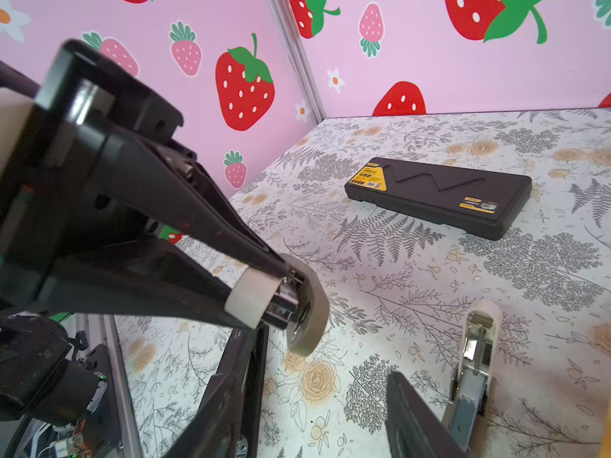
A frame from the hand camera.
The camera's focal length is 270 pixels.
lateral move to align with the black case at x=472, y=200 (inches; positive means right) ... +7.8
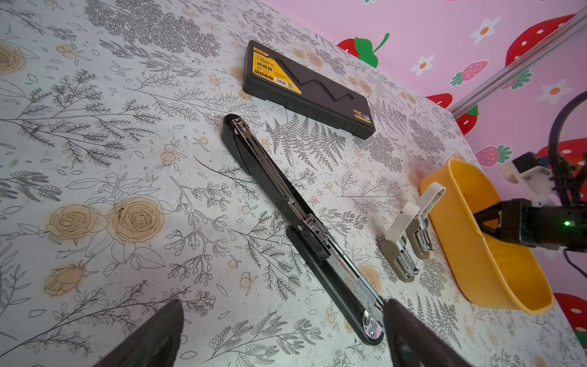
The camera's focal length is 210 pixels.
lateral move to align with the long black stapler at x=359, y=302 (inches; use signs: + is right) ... +3.4
